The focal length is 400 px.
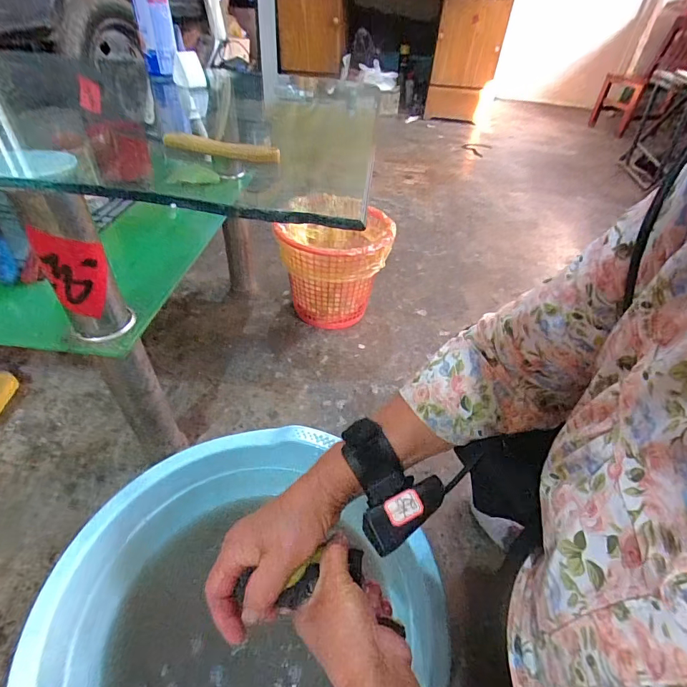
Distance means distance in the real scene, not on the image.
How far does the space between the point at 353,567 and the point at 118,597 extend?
0.303 meters

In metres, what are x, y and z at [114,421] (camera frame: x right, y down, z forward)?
(-0.403, 0.137, 0.703)

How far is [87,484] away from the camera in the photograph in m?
0.610

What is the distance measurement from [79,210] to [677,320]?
45.4cm

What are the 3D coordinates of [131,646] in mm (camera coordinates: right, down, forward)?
(-220, 315, 414)

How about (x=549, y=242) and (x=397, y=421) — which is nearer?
(x=397, y=421)

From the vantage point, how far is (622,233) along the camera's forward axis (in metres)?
0.228

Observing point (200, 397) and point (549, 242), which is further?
point (549, 242)

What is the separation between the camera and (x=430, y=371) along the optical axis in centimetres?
33.5

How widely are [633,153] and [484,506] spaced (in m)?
2.363

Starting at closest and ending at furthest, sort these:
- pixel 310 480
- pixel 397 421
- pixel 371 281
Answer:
1. pixel 310 480
2. pixel 397 421
3. pixel 371 281

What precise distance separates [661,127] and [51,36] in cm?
265.9

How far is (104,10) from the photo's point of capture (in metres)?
1.364

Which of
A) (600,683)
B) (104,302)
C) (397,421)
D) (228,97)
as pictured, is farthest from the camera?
(228,97)

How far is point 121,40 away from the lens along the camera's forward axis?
1.435 m

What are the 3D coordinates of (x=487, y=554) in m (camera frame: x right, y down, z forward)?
(0.204, 0.299, 0.564)

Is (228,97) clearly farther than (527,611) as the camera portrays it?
Yes

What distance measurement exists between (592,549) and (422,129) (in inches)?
110.67

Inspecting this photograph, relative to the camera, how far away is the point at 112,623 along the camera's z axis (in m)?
0.421

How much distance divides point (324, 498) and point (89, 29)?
1.716 metres

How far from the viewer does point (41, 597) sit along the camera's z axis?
364mm

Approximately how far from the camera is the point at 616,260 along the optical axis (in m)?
0.226

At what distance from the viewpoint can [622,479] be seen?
0.178 meters
